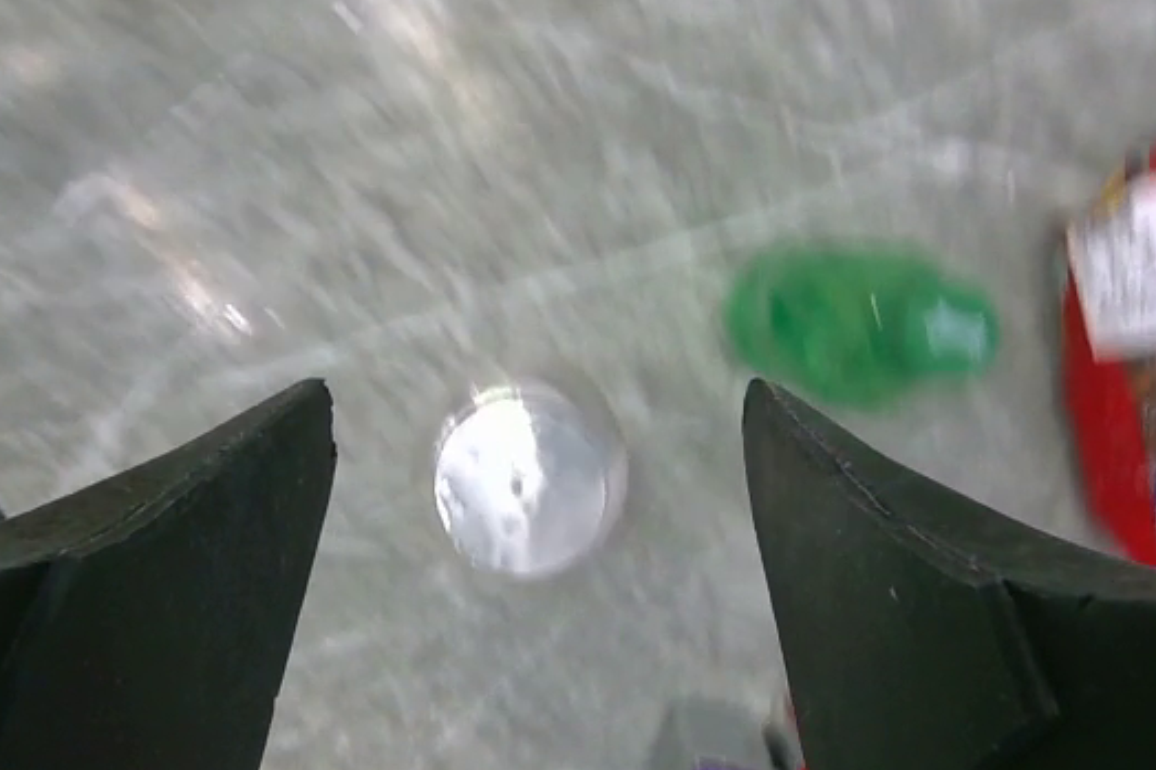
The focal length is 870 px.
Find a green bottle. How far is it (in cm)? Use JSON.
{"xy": [859, 325], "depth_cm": 39.4}
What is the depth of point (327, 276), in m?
0.38
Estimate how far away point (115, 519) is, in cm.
8.7
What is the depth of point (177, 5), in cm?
37.9
